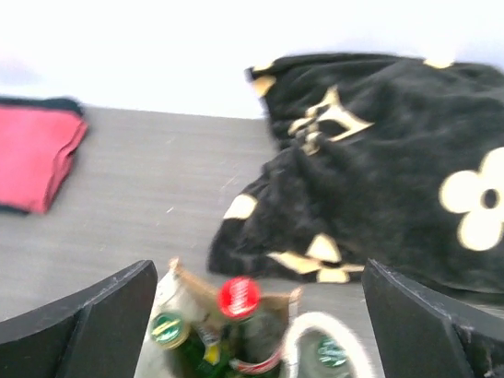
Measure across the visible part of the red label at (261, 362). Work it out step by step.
Real size ≈ 4.2 cm
Edges: (234, 369), (280, 358)
Size in the image = √((280 - 234)² + (369 - 358)²) = 47 px
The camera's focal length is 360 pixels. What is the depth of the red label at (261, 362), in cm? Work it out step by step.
Distance = focal length × real size / size in the image = 360 × 4.2 / 47 = 32.2 cm
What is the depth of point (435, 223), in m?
0.391
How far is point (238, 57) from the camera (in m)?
0.583
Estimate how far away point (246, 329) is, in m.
0.264
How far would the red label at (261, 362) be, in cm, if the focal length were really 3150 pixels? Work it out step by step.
Distance = focal length × real size / size in the image = 3150 × 4.2 / 47 = 281.5 cm
